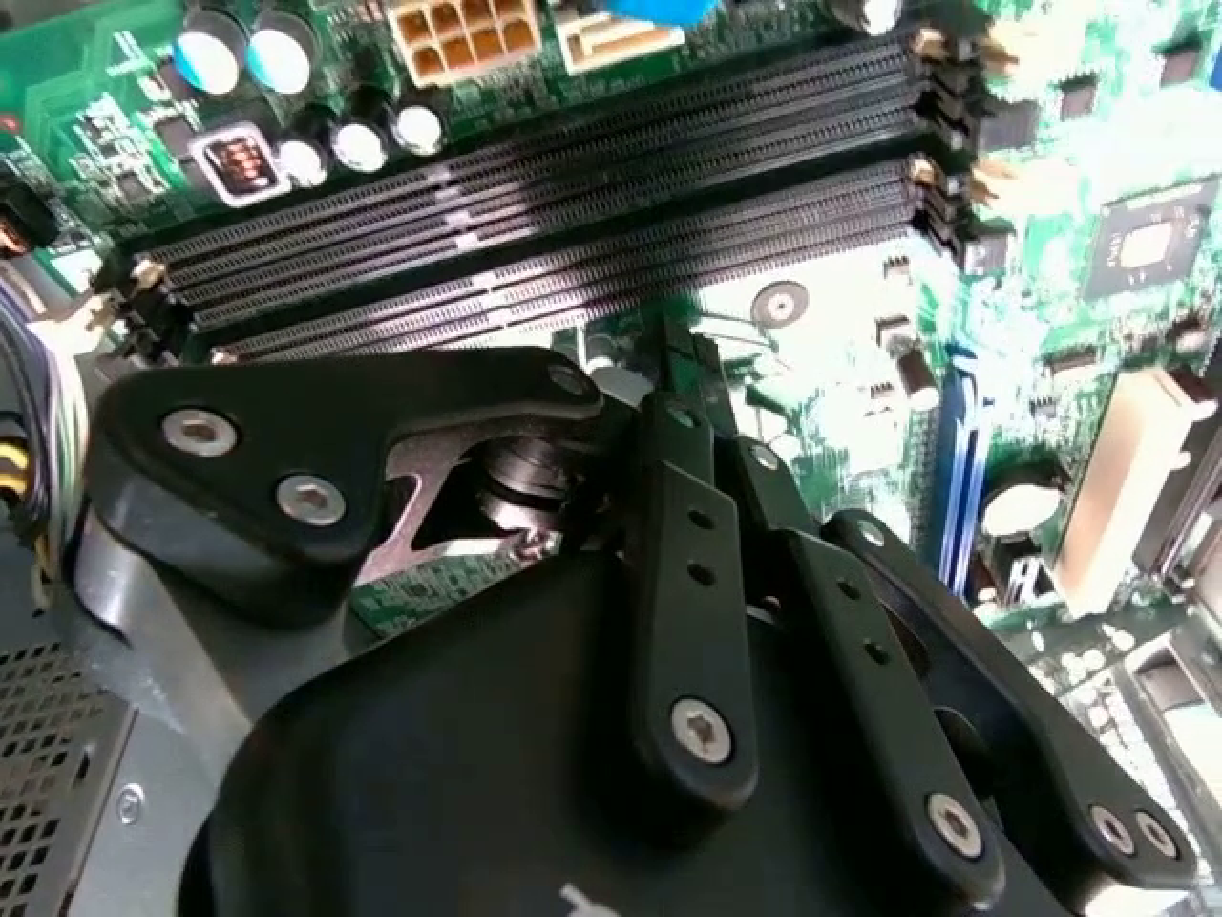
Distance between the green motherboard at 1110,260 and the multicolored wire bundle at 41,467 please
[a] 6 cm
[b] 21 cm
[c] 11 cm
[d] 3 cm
b
